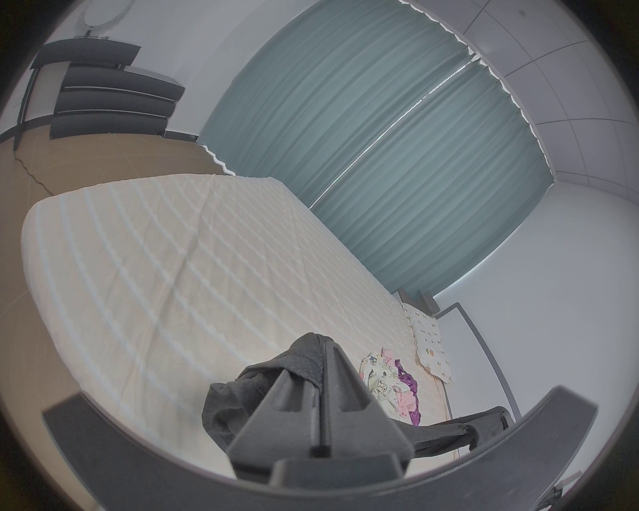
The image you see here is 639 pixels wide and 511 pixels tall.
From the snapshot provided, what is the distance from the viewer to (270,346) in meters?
0.39

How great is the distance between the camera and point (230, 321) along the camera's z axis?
14.14 inches

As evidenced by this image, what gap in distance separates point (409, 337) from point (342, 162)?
156.0 cm

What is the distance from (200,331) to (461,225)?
6.806 ft

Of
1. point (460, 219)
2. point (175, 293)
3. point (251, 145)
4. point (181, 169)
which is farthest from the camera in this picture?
point (251, 145)

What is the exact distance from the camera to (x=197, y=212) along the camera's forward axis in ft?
1.60

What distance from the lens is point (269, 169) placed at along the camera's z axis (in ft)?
5.34

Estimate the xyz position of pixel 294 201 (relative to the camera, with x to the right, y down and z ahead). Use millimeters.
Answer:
(-183, -399, 1250)

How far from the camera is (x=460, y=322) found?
1217 mm

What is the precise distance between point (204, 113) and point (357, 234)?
2.21m

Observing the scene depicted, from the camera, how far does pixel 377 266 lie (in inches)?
70.36

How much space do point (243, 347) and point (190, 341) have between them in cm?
11.7

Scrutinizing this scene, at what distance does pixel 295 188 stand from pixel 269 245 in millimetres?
1160

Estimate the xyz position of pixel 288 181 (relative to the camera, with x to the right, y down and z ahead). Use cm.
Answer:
(-29.9, -73.5, 163.5)

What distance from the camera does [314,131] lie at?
4.605 ft

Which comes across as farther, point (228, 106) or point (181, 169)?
point (228, 106)

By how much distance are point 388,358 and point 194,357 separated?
2.434 ft

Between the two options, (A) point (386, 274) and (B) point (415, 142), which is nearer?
(B) point (415, 142)

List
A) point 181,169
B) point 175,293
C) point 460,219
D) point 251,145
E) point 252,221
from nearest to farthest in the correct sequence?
point 175,293 → point 252,221 → point 181,169 → point 460,219 → point 251,145

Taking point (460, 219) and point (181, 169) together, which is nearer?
point (181, 169)

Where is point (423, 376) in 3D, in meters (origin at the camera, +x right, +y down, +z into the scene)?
(0.676, 0.783, 0.858)

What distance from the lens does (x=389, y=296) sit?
1418mm

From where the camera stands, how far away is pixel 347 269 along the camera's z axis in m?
1.11
